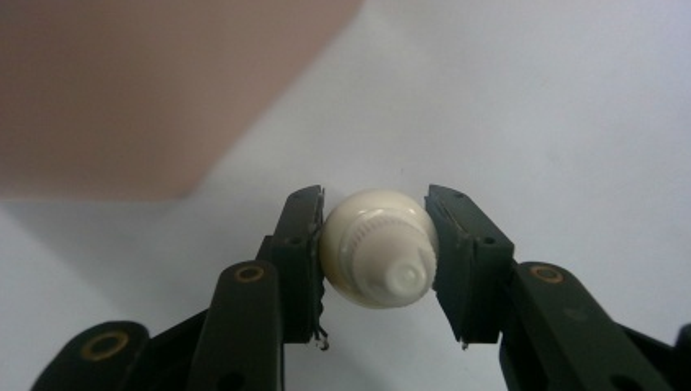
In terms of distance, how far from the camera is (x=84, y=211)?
0.513 ft

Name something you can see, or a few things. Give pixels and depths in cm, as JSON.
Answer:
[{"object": "small round cream-white bottle", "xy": [379, 247], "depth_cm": 7.2}]

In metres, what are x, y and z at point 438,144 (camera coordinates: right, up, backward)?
(0.045, 0.024, -0.171)

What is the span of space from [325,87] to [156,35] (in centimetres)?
8.1

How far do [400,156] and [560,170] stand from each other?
0.266 ft

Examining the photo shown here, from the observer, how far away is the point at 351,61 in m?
0.170

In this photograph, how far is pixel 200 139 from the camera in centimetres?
16.2

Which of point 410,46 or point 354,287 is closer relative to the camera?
point 354,287

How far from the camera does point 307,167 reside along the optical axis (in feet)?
0.543

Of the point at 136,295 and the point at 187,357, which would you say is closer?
the point at 187,357

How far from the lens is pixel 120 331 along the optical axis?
56 millimetres

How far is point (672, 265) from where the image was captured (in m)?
0.178

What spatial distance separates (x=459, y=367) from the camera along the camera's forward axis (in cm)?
16.6

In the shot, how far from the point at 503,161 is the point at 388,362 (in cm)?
11.0

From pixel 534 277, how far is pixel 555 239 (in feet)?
0.411

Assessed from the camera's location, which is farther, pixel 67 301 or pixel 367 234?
pixel 67 301

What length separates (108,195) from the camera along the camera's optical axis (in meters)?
0.157

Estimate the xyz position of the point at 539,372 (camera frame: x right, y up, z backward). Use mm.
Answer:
(32, -30, -59)
